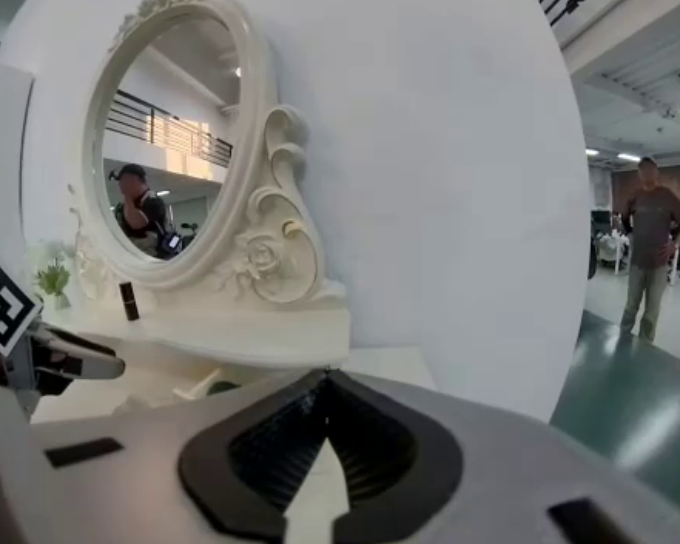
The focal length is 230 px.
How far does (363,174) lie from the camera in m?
0.376

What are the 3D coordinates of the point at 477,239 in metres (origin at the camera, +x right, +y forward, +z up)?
(0.247, 0.383, 0.055)

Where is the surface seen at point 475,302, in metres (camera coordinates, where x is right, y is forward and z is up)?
(0.255, 0.405, -0.060)

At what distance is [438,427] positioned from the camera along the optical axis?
6.3cm

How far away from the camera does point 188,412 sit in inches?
2.60

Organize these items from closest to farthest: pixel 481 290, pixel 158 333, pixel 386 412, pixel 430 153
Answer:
1. pixel 386 412
2. pixel 158 333
3. pixel 430 153
4. pixel 481 290

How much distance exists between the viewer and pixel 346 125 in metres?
0.360

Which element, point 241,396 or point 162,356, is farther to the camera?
point 162,356

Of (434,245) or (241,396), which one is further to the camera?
(434,245)

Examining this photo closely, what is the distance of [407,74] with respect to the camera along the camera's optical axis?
12.95 inches

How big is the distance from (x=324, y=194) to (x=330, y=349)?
0.843 ft

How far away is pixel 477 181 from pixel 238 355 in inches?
18.07

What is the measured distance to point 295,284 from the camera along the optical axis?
364 millimetres

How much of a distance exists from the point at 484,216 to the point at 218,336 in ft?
1.566

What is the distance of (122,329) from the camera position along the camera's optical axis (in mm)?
309

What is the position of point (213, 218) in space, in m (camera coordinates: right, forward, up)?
(-0.206, 0.341, 0.087)

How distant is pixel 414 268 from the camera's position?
40.1 centimetres

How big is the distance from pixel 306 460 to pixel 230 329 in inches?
11.23

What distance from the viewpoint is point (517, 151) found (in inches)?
13.49

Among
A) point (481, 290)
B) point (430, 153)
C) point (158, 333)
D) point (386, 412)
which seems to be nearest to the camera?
point (386, 412)

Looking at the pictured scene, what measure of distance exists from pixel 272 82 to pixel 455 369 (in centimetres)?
63.1

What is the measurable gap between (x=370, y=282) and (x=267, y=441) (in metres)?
0.356

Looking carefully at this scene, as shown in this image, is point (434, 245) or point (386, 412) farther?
point (434, 245)
